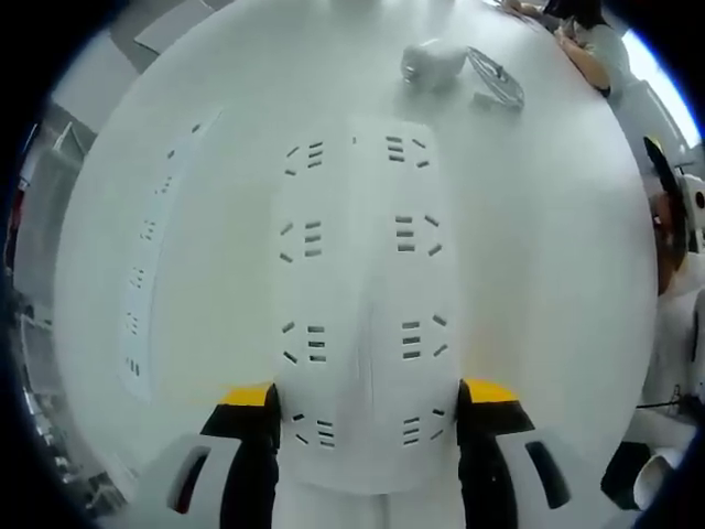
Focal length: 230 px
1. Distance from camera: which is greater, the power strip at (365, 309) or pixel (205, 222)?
Pixel (205, 222)
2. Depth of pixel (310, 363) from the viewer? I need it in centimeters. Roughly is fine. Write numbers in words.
Ten centimetres
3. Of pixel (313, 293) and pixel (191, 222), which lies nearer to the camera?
Pixel (313, 293)
